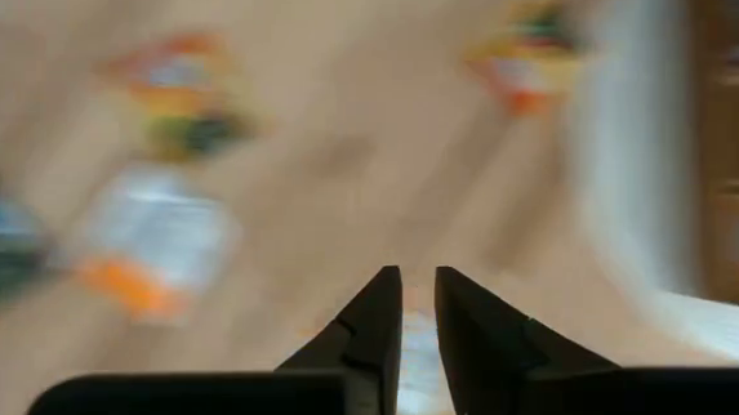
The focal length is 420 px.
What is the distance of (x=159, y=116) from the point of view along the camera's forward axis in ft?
0.883

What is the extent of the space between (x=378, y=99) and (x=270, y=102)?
72 mm

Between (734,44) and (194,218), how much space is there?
380mm

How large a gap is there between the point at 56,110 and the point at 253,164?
0.121m

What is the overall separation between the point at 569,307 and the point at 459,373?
263 mm

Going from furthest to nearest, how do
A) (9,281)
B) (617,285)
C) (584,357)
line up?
(617,285) > (9,281) > (584,357)

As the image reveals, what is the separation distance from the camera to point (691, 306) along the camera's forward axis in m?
0.317

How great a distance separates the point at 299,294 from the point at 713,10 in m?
0.352

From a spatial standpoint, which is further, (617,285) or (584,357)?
(617,285)

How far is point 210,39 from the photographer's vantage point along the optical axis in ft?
0.897

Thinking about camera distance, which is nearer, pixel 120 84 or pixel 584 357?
pixel 584 357

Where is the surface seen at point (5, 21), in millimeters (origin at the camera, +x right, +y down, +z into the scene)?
(-217, -112, 258)

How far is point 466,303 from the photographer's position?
8.0 centimetres

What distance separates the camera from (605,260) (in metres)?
0.309

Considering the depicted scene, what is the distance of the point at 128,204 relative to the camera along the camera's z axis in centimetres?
26.7

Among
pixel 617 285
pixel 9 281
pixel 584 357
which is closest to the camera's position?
pixel 584 357

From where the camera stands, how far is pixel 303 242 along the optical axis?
11.03 inches

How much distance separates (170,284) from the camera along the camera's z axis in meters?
0.270

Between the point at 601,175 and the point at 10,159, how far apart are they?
1.291ft

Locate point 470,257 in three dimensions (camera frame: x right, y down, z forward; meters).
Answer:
(0.072, 0.035, 0.296)

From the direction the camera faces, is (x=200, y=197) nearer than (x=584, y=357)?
No

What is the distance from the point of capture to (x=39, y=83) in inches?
10.23

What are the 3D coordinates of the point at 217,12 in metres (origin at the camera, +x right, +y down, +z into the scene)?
(-0.098, -0.127, 0.274)
